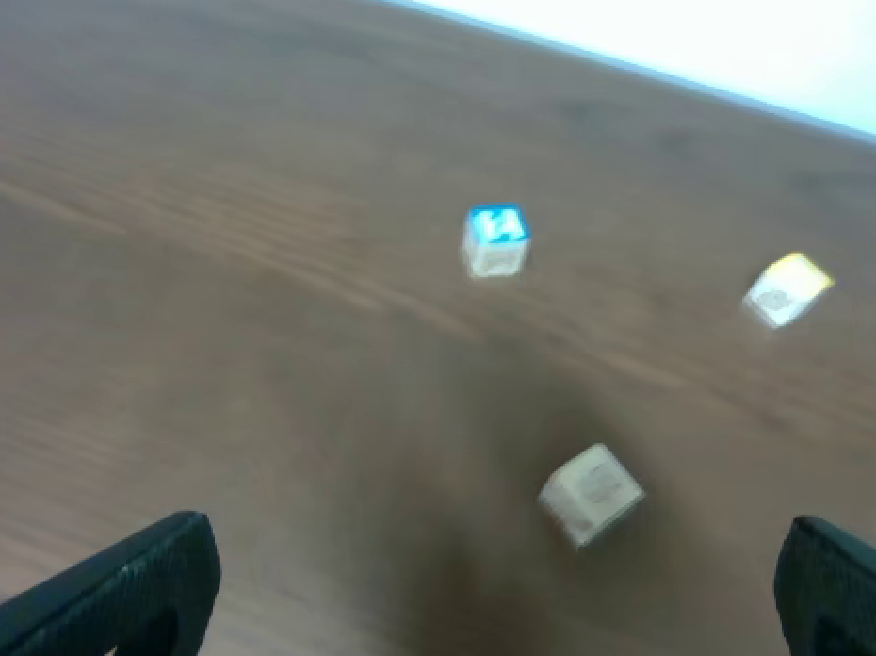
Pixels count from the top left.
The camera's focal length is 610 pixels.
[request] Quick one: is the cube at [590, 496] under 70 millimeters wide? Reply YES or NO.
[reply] YES.
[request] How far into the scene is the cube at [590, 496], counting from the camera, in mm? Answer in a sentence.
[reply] By my estimate, the cube at [590, 496] is 270 millimeters from the camera.
